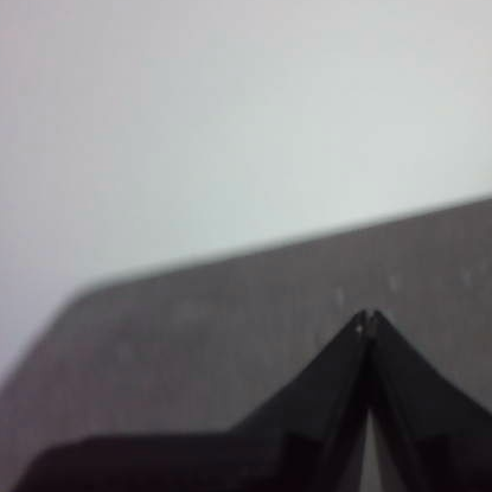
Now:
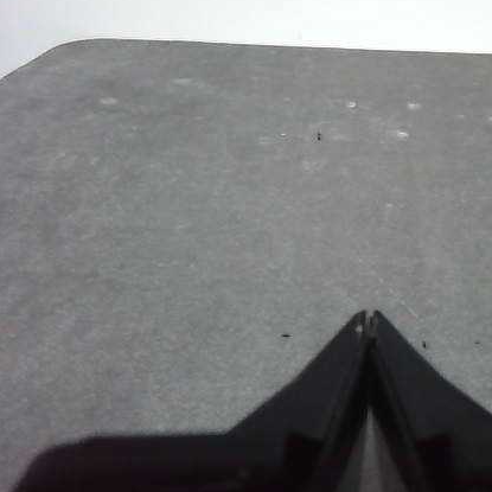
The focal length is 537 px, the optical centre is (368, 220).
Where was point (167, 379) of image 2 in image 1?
out of view
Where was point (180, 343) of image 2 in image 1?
out of view
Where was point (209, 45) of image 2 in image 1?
[202, 260]
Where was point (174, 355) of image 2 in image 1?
out of view
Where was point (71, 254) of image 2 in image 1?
out of view
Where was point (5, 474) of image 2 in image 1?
out of view
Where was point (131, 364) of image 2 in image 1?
out of view
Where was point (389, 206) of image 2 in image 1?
hidden
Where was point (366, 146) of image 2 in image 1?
hidden
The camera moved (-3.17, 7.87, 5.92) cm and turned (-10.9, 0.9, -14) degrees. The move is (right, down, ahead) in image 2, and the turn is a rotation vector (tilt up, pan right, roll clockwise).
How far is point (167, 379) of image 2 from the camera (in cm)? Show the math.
Same point in image 1: out of view, so can't triangulate
Depth ≈ 25.5 cm
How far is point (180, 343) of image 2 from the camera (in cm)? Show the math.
Same point in image 1: out of view, so can't triangulate
Depth ≈ 27.5 cm
